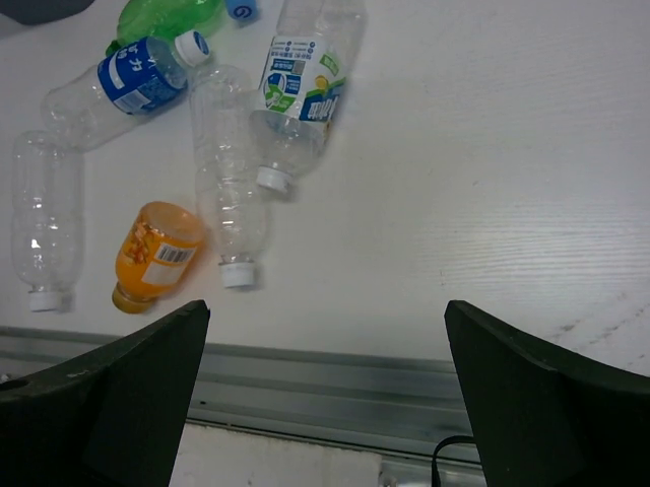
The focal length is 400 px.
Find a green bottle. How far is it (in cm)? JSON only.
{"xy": [164, 19], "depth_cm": 43.3}
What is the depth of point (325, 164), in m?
0.38
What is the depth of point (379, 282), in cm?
35.0
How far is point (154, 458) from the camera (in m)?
0.10
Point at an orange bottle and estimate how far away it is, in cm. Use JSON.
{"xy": [166, 237], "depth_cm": 36.0}
